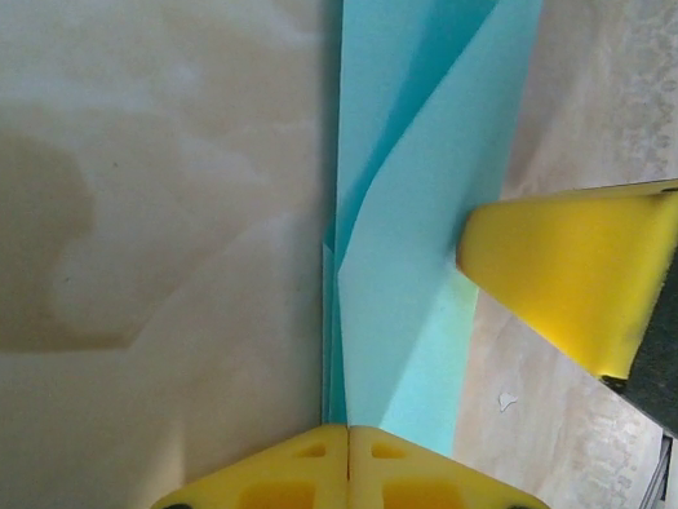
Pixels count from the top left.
**What is the distance between the camera and the spot at column 663, row 60? In inches, please. Round it. Don't use digits.**
twelve inches

**depth of the spot at column 261, row 235
In inches, please. Round it. Don't use digits.**
three inches

**I want to know how far the spot at column 366, row 71 is from the spot at column 663, row 60. In inches, please. Round it. Don't use digits.**
twelve inches

**depth check: the spot at column 366, row 75 vs the spot at column 597, row 491, which is farther**
the spot at column 597, row 491

**How far is the spot at column 247, row 98 from where the picture was taken? In inches, please. Round it. Don't use digits.**
three inches

**Find which of the spot at column 574, row 438 and the spot at column 366, row 71 lies farther from the camera.**
the spot at column 574, row 438

